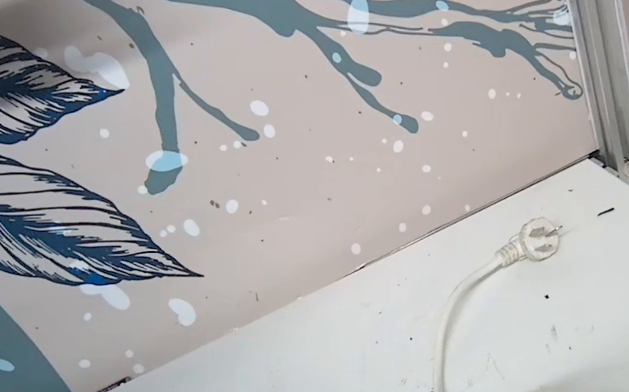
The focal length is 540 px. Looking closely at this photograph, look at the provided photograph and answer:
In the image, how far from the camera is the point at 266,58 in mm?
504

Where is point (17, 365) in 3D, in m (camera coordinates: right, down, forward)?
(-0.241, 0.140, 0.577)

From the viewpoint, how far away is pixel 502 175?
1.778ft

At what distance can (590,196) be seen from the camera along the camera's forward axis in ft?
1.451

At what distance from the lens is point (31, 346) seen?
573mm

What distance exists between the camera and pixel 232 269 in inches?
22.09

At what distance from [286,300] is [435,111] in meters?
0.228

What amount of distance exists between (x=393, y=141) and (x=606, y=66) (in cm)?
22.1

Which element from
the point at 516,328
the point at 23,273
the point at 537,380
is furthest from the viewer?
the point at 23,273

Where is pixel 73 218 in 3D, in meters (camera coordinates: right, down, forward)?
(-0.186, 0.019, 0.542)

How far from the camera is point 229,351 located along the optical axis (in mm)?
511

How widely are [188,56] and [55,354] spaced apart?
10.90 inches

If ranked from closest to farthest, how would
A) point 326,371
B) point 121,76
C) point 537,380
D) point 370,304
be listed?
1. point 537,380
2. point 326,371
3. point 370,304
4. point 121,76

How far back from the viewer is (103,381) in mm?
584

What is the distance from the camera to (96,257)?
0.553 m

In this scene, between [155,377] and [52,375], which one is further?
[52,375]

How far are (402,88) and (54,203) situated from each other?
301 mm

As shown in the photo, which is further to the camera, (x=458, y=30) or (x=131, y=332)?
(x=131, y=332)

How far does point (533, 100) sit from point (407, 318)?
0.819 feet

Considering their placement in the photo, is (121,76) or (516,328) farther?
(121,76)

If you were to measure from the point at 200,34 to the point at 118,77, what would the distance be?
2.77 inches

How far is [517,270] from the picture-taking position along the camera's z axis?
40.8 cm

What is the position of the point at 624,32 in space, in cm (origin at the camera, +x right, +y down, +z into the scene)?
(28.5, -14.6, 45.3)
